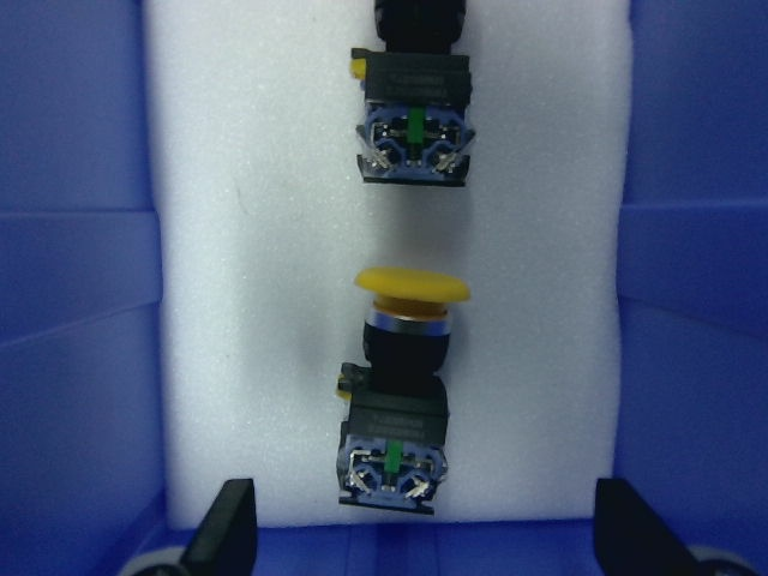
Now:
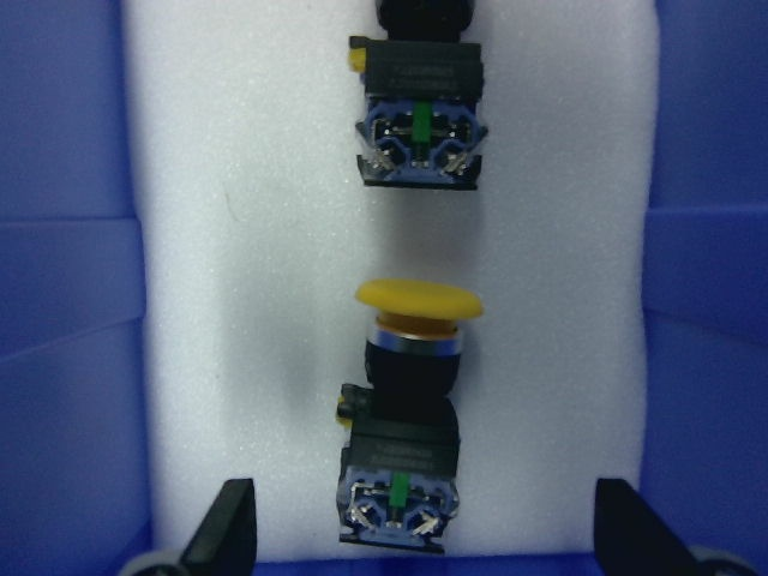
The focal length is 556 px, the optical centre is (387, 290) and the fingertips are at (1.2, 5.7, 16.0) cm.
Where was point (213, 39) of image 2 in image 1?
[226, 47]
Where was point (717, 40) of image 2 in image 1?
[683, 51]
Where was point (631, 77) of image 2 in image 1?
[607, 84]
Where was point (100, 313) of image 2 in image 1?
[117, 298]
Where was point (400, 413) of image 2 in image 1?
[395, 388]
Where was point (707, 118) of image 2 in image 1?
[675, 122]
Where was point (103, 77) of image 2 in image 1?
[126, 81]
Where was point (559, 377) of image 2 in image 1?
[541, 358]
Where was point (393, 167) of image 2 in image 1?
[389, 165]
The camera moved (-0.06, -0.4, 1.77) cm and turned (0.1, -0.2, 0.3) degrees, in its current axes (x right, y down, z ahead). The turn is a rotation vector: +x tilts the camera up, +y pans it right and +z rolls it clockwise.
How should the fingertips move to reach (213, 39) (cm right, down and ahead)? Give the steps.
Same point in image 1: (226, 47)
Lens distortion: small
Without the rotation = (226, 47) rotated by (-0.1, 0.2, -0.3) degrees = (227, 49)
Disparity in x = 227 - 213 = 14 px
Pixels from centre = 227 - 387 = -160 px
Depth = (focal length * move right - pixels from centre * move ahead) / disparity = (556 * (-0.06) - (-160) * 1.77) / 14 = (-33.36 - (-283.2)) / 14 = 249.84 / 14 = 17.8 cm
Right of the camera = (x - centre x) * depth / focal length = (213 - 387) * 17.8 / 556 = -5.6 cm
Down from the camera = (y - centre y) * depth / focal length = (39 - 290) * 17.8 / 556 = -8.0 cm
From the fingertips = (right, down, depth) - fingertips = (-5.6, -8.0, 17.8) - (1.2, 5.7, 16.0) = (-6.8, -13.7, 1.8) cm
Would closing now pinch that exact spot? no
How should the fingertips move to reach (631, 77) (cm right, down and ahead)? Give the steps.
Same point in image 1: (607, 84)
Lens distortion: small
Without the rotation = (607, 84) rotated by (-0.1, 0.2, -0.3) degrees = (608, 84)
Disparity in x = 608 - 631 = -23 px
Pixels from centre = 608 - 387 = 221 px
Depth = (focal length * move right - pixels from centre * move ahead) / disparity = (556 * (-0.06) - 221 * 1.77) / (-23) = (-33.36 - 391.17) / (-23) = -424.53 / (-23) = 18.5 cm
Right of the camera = (x - centre x) * depth / focal length = (631 - 387) * 18.5 / 556 = 8.1 cm
Down from the camera = (y - centre y) * depth / focal length = (77 - 290) * 18.5 / 556 = -7.1 cm
From the fingertips = (right, down, depth) - fingertips = (8.1, -7.1, 18.5) - (1.2, 5.7, 16.0) = (6.9, -12.8, 2.5) cm
Would closing now pinch that exact spot? no
